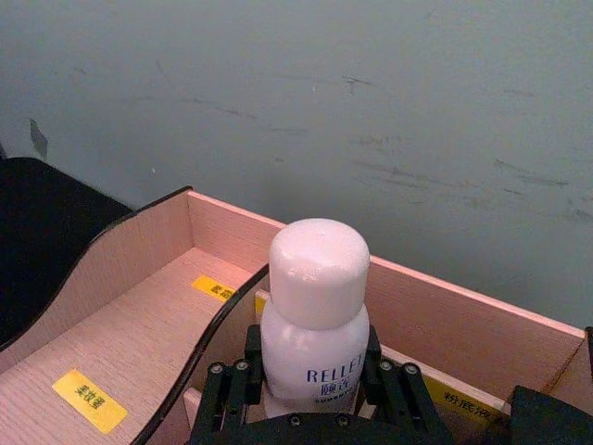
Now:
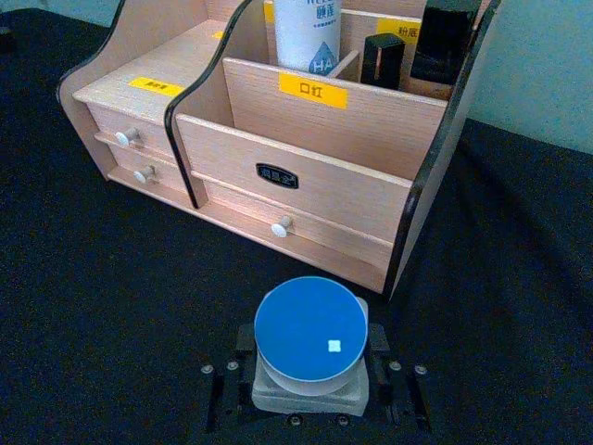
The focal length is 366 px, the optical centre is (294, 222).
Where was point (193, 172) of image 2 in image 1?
out of view
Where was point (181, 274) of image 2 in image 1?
out of view
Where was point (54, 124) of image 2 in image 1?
out of view
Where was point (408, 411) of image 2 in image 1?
on the gripper
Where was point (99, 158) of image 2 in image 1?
out of view
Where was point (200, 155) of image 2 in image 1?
out of view
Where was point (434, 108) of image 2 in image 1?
out of view
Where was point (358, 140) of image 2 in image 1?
out of view
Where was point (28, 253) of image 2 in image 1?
out of view
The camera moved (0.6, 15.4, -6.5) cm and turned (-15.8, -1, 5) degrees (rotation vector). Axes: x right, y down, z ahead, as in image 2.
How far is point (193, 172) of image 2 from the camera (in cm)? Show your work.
In image 1: out of view, so can't triangulate
Depth by eye ≈ 27.2 cm
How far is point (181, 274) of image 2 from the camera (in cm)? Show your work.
In image 1: out of view, so can't triangulate
Depth by eye ≈ 26.5 cm
